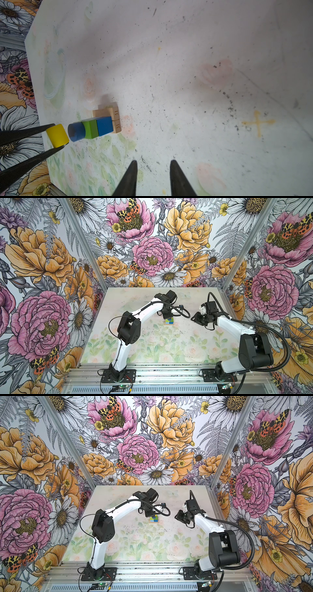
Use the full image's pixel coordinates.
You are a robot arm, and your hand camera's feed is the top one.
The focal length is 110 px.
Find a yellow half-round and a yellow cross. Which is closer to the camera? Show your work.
Yellow half-round: at (57, 135), depth ~ 16.4 cm
Yellow cross: at (258, 122), depth ~ 11.6 cm
Comparison: 11.6 < 16.4
Closer: yellow cross
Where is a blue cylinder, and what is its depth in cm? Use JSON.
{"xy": [76, 131], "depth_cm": 18.5}
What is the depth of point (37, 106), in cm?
56.4
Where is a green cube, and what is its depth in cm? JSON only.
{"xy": [90, 129], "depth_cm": 19.0}
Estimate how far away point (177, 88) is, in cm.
15.9
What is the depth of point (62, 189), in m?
0.50
